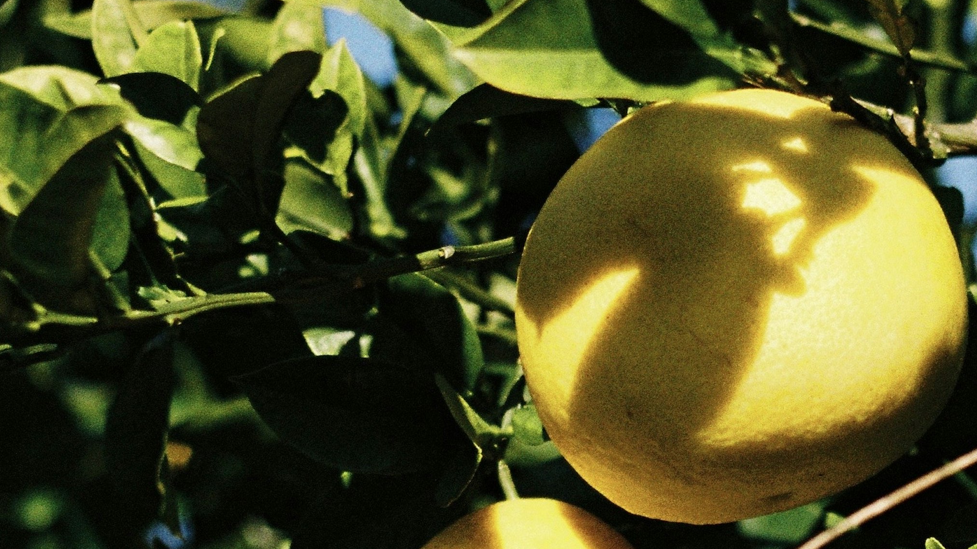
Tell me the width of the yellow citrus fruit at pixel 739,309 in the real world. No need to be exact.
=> ~0.11 meters
